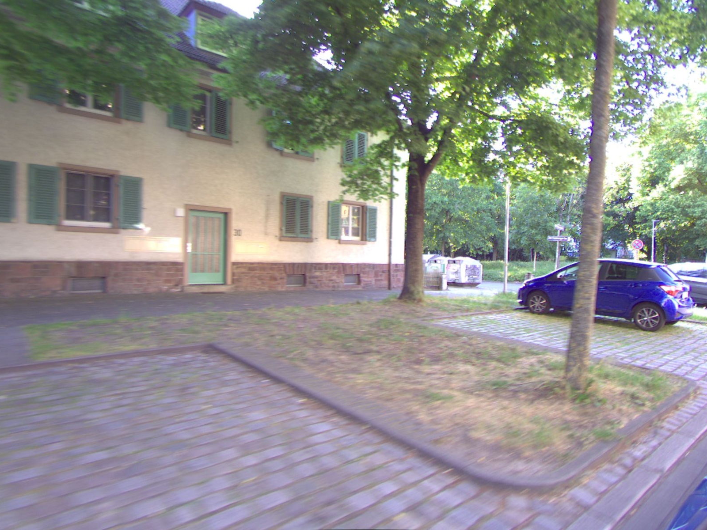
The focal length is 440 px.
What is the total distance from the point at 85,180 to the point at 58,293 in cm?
281

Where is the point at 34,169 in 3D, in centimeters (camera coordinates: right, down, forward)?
(-748, -217, 1050)

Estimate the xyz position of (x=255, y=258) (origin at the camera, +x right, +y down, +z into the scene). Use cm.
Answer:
(-316, -22, 1426)

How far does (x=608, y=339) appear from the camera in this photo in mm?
7924

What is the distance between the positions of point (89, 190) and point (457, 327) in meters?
9.75

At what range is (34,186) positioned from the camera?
10509 millimetres

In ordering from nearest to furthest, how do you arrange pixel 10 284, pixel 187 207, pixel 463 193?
pixel 10 284 → pixel 187 207 → pixel 463 193

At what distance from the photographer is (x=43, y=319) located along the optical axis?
7.74m

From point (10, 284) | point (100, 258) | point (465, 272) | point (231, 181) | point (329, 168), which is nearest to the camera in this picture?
point (10, 284)

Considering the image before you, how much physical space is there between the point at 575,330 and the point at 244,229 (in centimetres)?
979

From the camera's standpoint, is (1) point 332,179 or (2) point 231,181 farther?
(1) point 332,179

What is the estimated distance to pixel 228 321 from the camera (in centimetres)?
808

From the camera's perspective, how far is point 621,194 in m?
46.1

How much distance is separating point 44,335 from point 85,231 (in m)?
5.63

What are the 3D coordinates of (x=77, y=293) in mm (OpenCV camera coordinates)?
(-6860, 673, 11139)

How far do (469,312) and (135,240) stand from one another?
29.5 feet

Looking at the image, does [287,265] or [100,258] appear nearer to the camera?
[100,258]

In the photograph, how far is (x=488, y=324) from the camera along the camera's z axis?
357 inches

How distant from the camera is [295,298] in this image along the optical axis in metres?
12.2

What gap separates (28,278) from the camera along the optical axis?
10.5m

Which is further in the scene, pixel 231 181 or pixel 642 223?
pixel 642 223

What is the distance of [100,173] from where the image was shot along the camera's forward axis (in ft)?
37.9

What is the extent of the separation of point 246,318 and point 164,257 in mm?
5319
